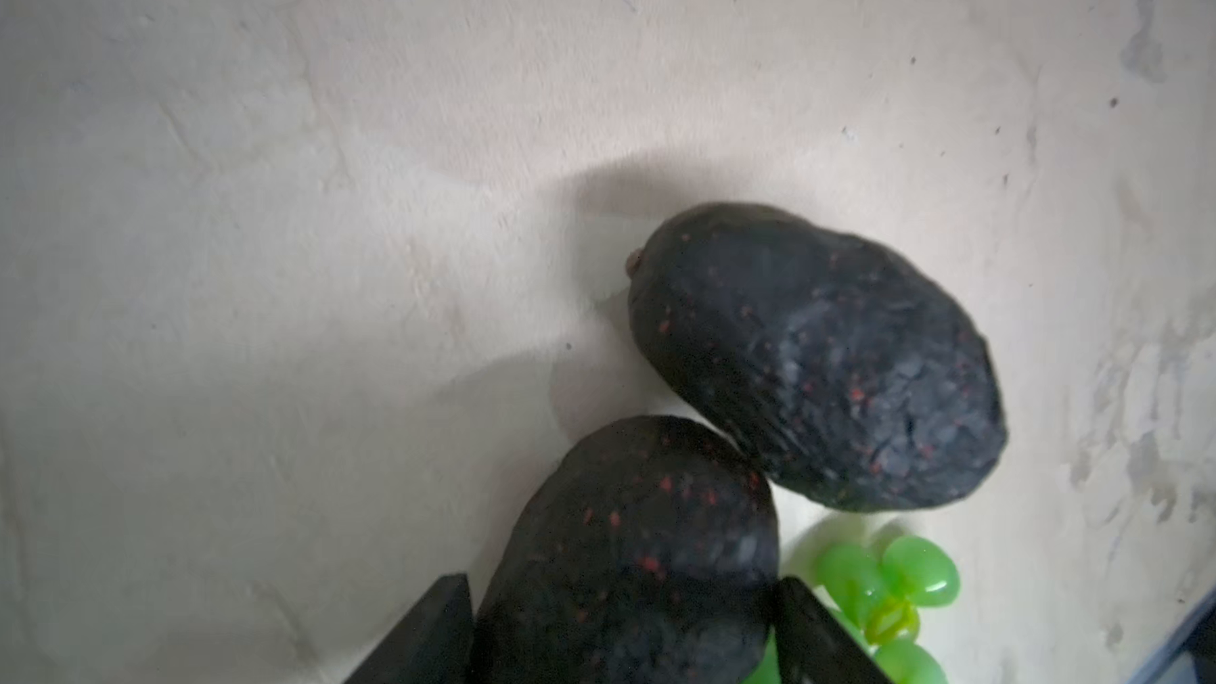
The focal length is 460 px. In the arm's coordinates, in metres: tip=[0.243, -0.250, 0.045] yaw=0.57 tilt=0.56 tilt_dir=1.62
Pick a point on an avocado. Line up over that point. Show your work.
Avocado: at (803, 336)
Spot straight below the gripper: (618, 608)
Gap right in the picture ≈ 0.031 m
Gap up in the picture ≈ 0.052 m
Picture right, in the arm's axes = (cos(yaw), sin(yaw)) = (cos(0.57), sin(0.57)) = (0.842, 0.540)
Picture up, in the arm's axes = (-sin(yaw), cos(yaw)) = (-0.540, 0.842)
Move = gap right * picture right + gap up * picture up = 0.031 * (0.842, 0.540) + 0.052 * (-0.540, 0.842) = (-0.002, 0.061) m
Target = tip + move = (0.243, -0.250) + (-0.002, 0.061) = (0.241, -0.189) m
Length of the move = sqrt((-0.002)^2 + 0.061^2) = 0.061 m
Lined up before moving (within 0.02 m)? 0.061 >= 0.02, so no
